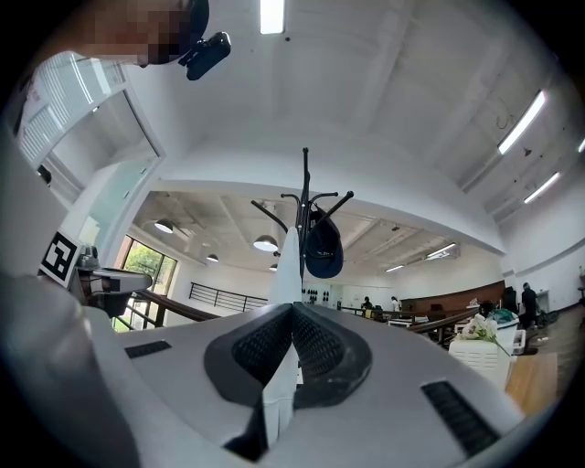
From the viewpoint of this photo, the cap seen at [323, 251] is 1.8 feet away.
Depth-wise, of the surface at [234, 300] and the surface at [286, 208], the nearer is the surface at [286, 208].
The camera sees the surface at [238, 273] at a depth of 20.3 feet.
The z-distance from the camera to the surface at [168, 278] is 15.5 feet.
